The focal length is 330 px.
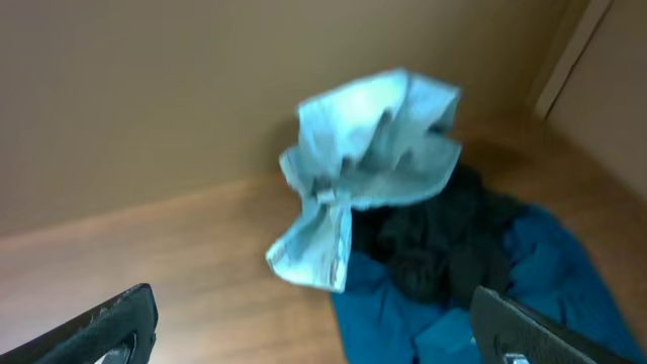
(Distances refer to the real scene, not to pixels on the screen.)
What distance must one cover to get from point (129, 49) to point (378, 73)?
37.2 centimetres

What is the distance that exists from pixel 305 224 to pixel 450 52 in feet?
1.245

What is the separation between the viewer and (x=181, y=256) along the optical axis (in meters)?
0.556

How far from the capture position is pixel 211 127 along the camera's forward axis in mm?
559

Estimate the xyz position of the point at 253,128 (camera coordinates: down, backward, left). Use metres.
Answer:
(-0.092, -0.580, 0.119)

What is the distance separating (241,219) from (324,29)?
346 millimetres

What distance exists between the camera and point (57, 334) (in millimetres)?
62

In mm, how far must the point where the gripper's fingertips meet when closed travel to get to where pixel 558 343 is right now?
56

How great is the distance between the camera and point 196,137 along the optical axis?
566 millimetres

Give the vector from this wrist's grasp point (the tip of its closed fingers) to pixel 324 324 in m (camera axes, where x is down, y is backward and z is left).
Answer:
(0.160, -0.351, -0.005)

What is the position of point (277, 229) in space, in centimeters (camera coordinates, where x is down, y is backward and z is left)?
(8.3, -56.8, 7.4)

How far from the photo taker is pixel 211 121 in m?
0.550

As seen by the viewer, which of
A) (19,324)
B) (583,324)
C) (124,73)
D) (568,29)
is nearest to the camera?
(583,324)

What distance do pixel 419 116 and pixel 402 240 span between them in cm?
16.4

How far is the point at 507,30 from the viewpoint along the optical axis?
1.790 ft

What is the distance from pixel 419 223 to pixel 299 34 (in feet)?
1.047

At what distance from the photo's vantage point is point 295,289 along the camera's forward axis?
19.15 inches

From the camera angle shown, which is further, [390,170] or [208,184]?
[208,184]

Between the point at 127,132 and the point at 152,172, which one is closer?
the point at 127,132

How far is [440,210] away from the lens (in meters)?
0.455

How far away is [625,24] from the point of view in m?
0.505

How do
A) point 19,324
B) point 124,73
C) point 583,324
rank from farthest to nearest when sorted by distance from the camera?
point 19,324 > point 124,73 > point 583,324

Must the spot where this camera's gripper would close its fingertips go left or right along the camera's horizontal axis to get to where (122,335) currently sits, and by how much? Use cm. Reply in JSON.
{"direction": "left", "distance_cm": 4.7}

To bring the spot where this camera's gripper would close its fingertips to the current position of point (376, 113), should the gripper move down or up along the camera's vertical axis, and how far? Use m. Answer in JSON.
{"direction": "up", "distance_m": 0.117}

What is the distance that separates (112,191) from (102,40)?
303 millimetres

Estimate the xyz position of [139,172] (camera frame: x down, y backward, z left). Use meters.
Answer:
(-0.016, -0.595, 0.331)

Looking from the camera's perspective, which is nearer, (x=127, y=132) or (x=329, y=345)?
(x=329, y=345)
